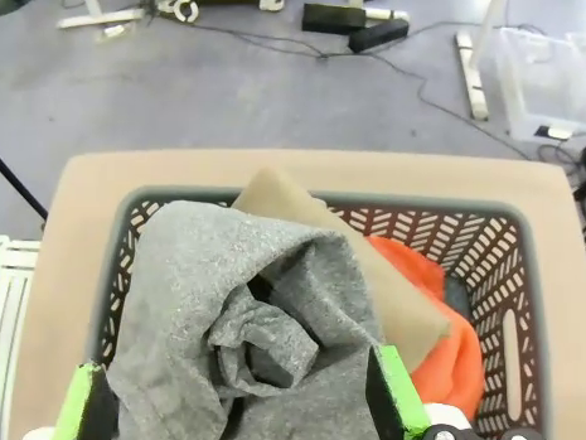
- Depth of the orange garment at (x=460, y=368) from the viewer? Answer in a sentence.
- The camera sees the orange garment at (x=460, y=368) at a depth of 26.4 cm.
- Next, the distance between the orange garment at (x=460, y=368) and the surface at (x=504, y=18). Answer in a sentence.
- The orange garment at (x=460, y=368) and the surface at (x=504, y=18) sit about 219.9 cm from each other.
- If you measured straight from the surface at (x=436, y=381) to the surface at (x=175, y=368) with a ruler, what would you get? Answer in a sentence.
- Going straight from the surface at (x=436, y=381) to the surface at (x=175, y=368) covers 14.9 cm.
- Looking at this photo, what's the depth of the surface at (x=5, y=71)? Answer in a sentence.
- In camera coordinates, the surface at (x=5, y=71) has a depth of 188.6 cm.
- depth from camera for the surface at (x=54, y=300)
Answer in a sentence.
- The photo places the surface at (x=54, y=300) at a depth of 42.8 cm.
- Guess how far the surface at (x=500, y=412) is from the lens. Answer in a sentence.
- In camera coordinates, the surface at (x=500, y=412) has a depth of 30.0 cm.
